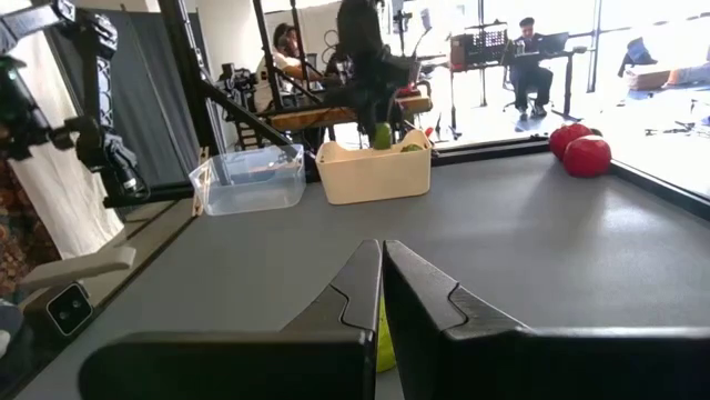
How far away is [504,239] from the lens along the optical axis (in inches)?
17.59

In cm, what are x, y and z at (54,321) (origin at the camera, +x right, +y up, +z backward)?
(-30.9, -12.3, -36.2)

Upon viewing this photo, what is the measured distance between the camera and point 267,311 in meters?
0.40

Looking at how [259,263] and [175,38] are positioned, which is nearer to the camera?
[259,263]

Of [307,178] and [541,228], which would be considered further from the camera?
[307,178]

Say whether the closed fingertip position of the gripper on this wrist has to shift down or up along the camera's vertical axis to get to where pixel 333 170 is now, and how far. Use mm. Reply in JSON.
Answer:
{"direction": "up", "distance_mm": 68}

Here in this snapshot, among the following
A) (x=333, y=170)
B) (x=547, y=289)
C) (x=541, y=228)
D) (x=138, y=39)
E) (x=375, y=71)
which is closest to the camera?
(x=547, y=289)

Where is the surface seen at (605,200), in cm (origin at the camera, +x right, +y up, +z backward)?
(34.4, 0.0, -49.4)

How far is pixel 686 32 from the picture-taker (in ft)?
10.00

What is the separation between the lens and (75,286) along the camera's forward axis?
0.40 metres

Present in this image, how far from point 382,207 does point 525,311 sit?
11.93 inches

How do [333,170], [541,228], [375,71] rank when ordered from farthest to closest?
[333,170] > [375,71] > [541,228]

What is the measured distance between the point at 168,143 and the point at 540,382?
2.59 metres

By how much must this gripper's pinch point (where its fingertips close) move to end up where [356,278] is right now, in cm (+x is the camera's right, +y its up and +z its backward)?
(-1.1, 0.2, 3.2)

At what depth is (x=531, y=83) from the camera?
3098 millimetres

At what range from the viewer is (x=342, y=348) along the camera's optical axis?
3.4 centimetres

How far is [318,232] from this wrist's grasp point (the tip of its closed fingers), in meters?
0.45

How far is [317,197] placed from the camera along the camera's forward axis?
2.234 feet

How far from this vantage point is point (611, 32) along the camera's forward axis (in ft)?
10.32

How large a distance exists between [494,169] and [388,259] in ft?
2.07

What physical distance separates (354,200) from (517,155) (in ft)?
1.15

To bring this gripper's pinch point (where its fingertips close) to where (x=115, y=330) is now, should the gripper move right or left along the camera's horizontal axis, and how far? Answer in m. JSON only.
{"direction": "left", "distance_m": 0.285}

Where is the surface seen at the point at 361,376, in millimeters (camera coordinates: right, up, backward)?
(0, -17, -34)

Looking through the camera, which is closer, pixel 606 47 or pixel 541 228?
pixel 541 228

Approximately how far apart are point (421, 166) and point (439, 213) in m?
0.09

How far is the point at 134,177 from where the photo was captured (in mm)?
627

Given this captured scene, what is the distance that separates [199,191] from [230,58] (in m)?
2.92
